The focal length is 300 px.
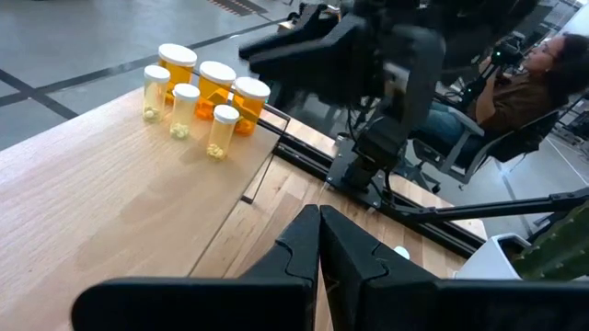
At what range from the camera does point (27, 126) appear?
4.864 feet

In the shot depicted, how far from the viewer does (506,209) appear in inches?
21.26

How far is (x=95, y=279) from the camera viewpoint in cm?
20.7

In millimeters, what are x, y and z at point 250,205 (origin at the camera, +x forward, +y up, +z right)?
(514, -64, -79)

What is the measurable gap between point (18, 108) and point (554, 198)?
7.174 ft

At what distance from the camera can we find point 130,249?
0.232m

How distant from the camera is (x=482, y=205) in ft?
1.851

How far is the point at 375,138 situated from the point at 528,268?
306 mm

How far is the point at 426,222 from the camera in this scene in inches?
24.25

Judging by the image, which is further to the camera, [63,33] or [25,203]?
[63,33]

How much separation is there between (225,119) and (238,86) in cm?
6.8

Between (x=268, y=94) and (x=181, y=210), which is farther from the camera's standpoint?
(x=268, y=94)

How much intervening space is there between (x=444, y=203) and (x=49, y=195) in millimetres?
760

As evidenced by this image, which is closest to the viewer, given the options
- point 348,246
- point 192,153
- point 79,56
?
point 348,246

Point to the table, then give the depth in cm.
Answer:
(120, 198), 26.0 cm

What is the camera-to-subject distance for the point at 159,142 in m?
0.328

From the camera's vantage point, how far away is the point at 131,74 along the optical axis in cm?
216.0

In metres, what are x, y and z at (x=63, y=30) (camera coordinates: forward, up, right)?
(2.234, 1.042, -1.770)
